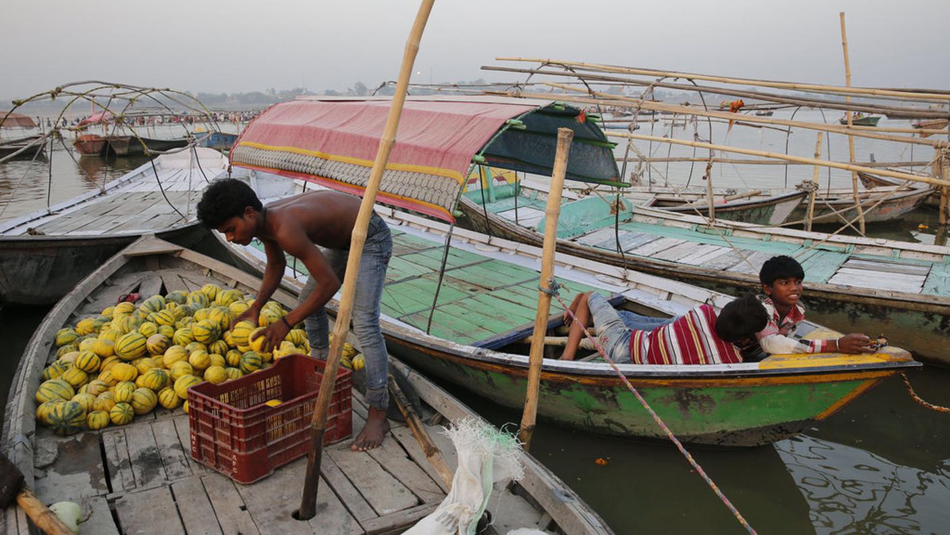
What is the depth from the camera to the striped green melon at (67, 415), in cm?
344.7
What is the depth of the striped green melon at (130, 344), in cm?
402.3
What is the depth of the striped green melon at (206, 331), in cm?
419.5
